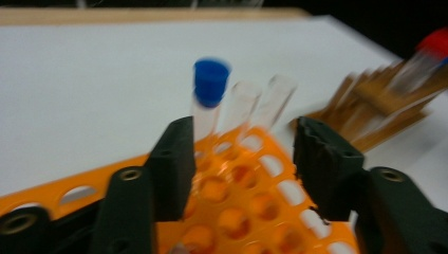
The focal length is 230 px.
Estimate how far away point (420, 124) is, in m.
0.342
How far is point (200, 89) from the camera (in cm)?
10.2
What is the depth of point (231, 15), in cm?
52.0
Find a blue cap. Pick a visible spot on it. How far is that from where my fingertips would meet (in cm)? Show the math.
Where the fingertips would meet: at (243, 142), depth ~ 11.4 cm
Blue cap: at (211, 71), depth ~ 10.1 cm
Ahead = object depth - fingertip depth = 10.1 - 11.4 = -1.3 cm
Right of the fingertips ~ -1.5 cm
Down from the fingertips ~ -3.2 cm
Distance = sqrt(ahead**2 + right**2 + down**2) = sqrt((-1.3)**2 + (-1.5)**2 + (-3.2)**2) = 3.8 cm
